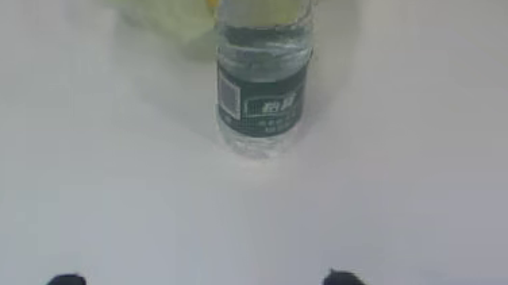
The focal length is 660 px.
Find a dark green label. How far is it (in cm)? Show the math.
Pixel: (265, 108)
Opposite edges: (218, 101), (303, 101)
Apparent size = 303 - 218 = 85 px
Physical size ≈ 5.5 cm
Depth = focal length * physical size / apparent size = 660 * 5.5 / 85 = 42.7 cm
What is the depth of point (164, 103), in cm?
50.3
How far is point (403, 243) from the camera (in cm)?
41.8
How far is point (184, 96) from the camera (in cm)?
50.6
